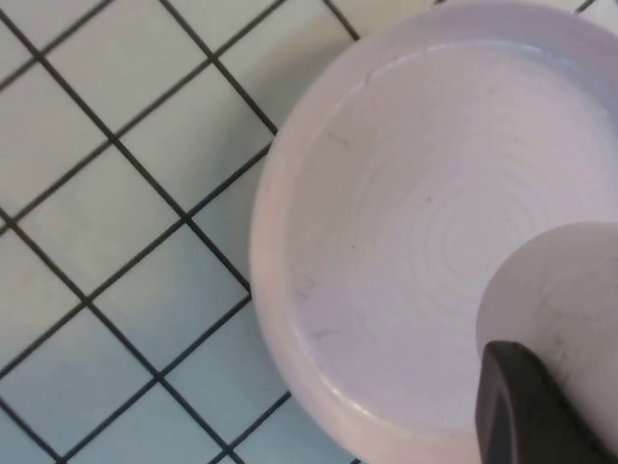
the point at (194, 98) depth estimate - 25.3cm
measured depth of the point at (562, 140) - 26.3cm
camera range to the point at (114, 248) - 25.0cm
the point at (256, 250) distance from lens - 24.8cm
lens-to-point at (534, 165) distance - 26.2cm
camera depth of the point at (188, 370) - 25.4cm
